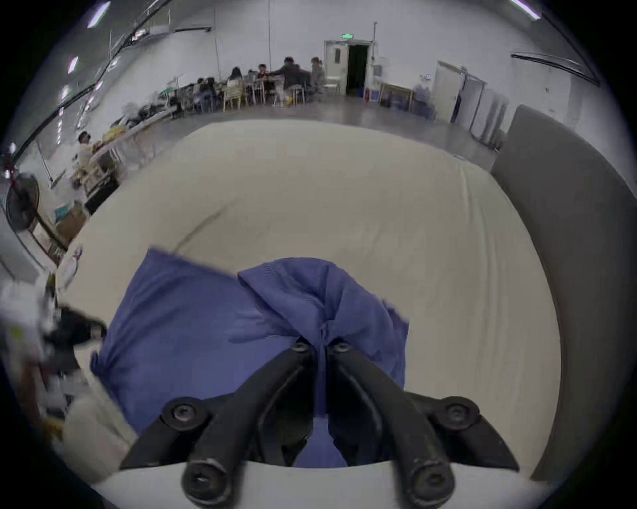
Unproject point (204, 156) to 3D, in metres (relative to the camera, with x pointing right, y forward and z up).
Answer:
(-0.496, 0.651, 0.426)

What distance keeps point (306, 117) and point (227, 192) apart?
3.287m

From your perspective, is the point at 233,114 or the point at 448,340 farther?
the point at 233,114

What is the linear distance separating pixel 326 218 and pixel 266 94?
5.606 m

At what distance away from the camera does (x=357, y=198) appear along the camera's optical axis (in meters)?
0.463

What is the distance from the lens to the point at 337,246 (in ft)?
1.202

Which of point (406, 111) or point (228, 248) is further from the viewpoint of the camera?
point (406, 111)

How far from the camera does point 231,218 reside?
40.9 centimetres

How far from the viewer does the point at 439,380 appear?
0.214 m

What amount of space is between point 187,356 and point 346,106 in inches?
207.42

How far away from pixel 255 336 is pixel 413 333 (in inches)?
9.84

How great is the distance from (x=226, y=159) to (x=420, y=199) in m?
0.693

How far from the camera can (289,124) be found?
89.5 cm

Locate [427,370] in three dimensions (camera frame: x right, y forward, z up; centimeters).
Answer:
(17.1, 22.7, -18.1)

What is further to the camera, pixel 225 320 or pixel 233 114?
pixel 233 114

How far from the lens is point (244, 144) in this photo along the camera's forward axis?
704 mm

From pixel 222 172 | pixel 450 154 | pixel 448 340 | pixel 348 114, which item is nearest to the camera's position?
pixel 448 340

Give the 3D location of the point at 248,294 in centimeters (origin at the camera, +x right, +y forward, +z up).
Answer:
(-11.7, 29.8, -6.7)

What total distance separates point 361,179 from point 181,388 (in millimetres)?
645

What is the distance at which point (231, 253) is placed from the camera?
350 mm

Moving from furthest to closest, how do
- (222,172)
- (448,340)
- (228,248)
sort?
(222,172)
(228,248)
(448,340)

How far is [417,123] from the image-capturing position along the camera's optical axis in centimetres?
337.6

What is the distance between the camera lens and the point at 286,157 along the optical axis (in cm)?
60.2
